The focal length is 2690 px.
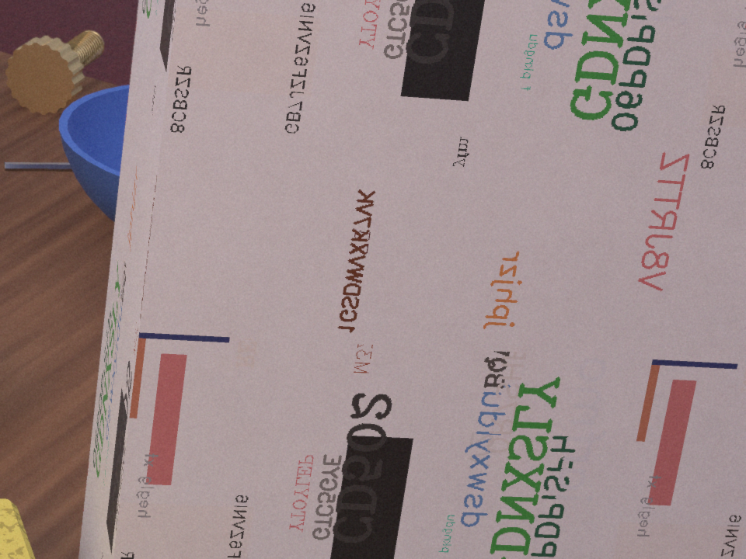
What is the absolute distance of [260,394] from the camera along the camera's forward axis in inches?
24.82

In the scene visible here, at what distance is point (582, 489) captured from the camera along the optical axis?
0.656 m

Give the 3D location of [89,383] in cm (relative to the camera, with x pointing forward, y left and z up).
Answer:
(83.5, 8.8, -3.2)

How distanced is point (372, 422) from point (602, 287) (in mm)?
63

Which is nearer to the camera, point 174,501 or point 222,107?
point 222,107

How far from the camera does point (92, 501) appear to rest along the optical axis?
69.3 centimetres

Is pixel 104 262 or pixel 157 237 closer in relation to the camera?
pixel 157 237

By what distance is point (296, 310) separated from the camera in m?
0.623

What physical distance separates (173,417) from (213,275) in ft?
0.122

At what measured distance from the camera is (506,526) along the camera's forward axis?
65.7 centimetres

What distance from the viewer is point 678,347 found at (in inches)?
25.34

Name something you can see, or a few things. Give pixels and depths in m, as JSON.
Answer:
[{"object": "bolt", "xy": [51, 71], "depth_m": 1.028}]

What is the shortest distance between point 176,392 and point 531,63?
0.369 ft

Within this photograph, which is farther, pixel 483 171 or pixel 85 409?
pixel 85 409

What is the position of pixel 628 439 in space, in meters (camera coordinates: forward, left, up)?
(0.652, -0.062, -0.039)

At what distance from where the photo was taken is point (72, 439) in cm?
80.0

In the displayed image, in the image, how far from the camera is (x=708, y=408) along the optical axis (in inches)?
25.68

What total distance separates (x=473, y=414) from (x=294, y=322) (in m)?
0.051
